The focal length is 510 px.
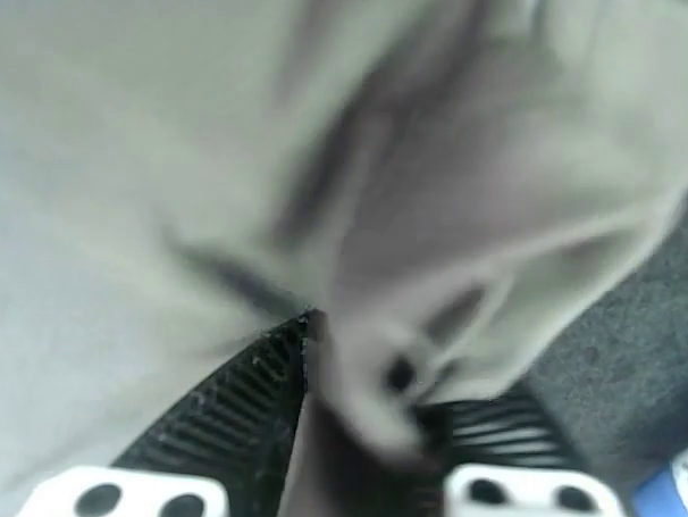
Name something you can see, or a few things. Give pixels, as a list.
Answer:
- grey shirt (208,152)

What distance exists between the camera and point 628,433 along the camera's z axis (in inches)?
6.10

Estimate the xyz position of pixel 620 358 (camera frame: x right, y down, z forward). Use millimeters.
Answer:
(73, 26, 138)

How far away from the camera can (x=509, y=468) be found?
0.10m

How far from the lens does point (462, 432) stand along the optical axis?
112 millimetres

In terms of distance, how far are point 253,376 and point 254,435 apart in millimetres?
19

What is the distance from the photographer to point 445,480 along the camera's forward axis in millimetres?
98

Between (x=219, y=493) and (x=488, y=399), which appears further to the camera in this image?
(x=488, y=399)

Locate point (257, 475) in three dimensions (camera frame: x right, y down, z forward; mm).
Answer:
(-17, 43, 104)

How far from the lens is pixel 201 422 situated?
115 millimetres

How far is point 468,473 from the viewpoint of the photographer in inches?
3.86

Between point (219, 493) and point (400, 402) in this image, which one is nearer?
point (219, 493)

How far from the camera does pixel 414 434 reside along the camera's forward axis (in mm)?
115

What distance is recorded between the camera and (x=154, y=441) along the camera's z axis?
0.354 ft

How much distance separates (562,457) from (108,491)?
8.8 cm

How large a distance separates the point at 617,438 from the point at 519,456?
0.07 m

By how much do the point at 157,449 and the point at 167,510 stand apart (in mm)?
18

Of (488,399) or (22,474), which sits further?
(22,474)
